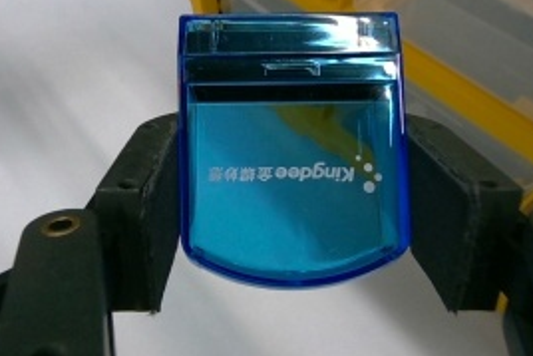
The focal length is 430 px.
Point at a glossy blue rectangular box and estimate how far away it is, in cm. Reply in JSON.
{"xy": [295, 158], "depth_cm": 8.7}
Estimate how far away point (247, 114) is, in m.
0.088
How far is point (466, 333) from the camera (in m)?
0.237
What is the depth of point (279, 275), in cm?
8.3
